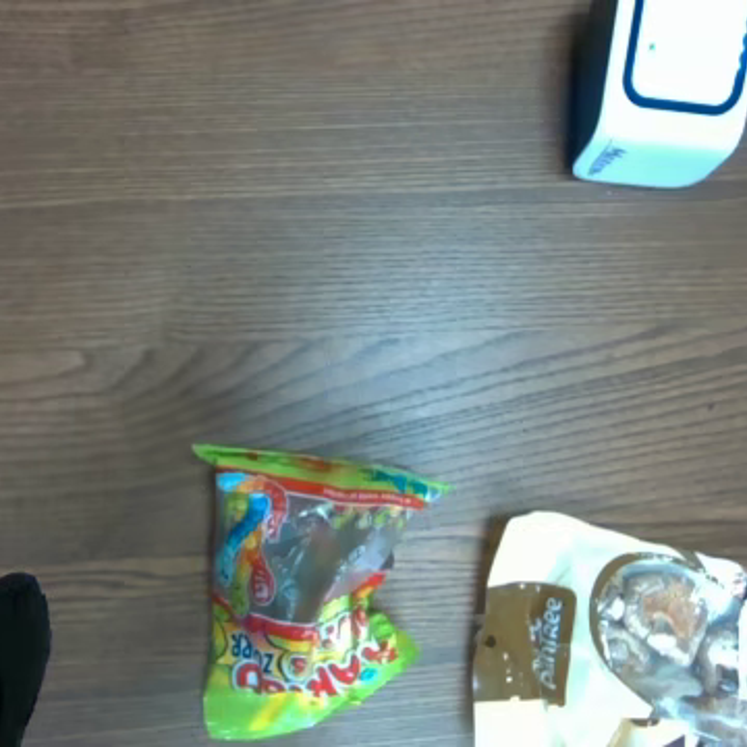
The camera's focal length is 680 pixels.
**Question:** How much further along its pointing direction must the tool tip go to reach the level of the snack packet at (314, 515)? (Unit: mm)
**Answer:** 228

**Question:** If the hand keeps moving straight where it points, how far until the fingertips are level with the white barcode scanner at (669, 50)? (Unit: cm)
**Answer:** 34.7

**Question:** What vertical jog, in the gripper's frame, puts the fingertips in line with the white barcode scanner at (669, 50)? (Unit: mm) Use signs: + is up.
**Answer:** 71

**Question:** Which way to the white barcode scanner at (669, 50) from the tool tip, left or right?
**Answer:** right

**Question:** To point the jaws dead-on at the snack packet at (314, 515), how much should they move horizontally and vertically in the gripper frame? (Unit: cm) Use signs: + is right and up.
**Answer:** [-4.3, -16.0]

